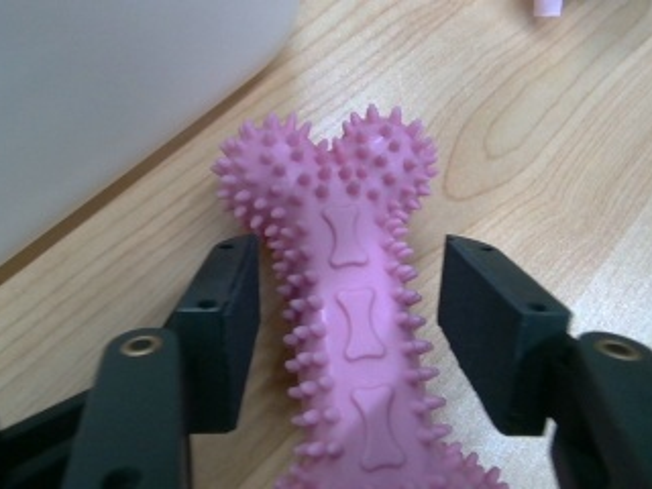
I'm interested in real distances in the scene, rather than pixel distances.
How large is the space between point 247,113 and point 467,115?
0.243 ft

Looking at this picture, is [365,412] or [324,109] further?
[324,109]

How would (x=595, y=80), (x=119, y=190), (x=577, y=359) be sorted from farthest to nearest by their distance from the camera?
1. (x=595, y=80)
2. (x=119, y=190)
3. (x=577, y=359)

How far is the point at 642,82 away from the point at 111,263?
0.189 meters

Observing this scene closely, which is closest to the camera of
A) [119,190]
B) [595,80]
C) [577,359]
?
[577,359]

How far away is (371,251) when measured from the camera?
8.6 cm

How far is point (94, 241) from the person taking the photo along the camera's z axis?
126 mm

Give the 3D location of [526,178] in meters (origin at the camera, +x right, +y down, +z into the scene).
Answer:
(0.064, -0.021, 0.143)

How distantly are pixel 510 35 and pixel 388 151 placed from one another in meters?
0.109

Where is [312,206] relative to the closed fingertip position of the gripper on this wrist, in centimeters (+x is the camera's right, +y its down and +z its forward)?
(-0.8, -1.5, -2.6)

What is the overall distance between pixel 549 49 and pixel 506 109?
0.034 meters

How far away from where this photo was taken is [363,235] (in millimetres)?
86

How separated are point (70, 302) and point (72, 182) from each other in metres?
0.033

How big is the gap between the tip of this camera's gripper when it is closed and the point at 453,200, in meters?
0.047

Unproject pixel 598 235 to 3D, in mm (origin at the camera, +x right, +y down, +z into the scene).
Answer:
(83, -3, 137)

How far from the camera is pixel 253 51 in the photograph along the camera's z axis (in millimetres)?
130

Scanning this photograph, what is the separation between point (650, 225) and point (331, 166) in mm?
111

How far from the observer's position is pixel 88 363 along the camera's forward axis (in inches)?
4.47

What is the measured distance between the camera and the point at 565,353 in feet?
0.231

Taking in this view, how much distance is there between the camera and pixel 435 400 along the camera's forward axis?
0.251ft

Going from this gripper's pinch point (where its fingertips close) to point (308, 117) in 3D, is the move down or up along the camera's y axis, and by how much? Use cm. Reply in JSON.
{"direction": "up", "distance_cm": 5.0}

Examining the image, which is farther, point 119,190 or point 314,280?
point 119,190

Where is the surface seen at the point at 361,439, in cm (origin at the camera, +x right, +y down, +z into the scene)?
(0.6, 3.2, 7.2)

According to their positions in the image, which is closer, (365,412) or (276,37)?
(365,412)

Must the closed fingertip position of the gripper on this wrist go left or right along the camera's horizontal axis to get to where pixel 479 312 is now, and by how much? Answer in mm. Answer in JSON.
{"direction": "right", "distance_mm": 23}

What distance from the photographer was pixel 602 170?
0.146 metres

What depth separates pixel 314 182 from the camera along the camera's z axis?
90mm
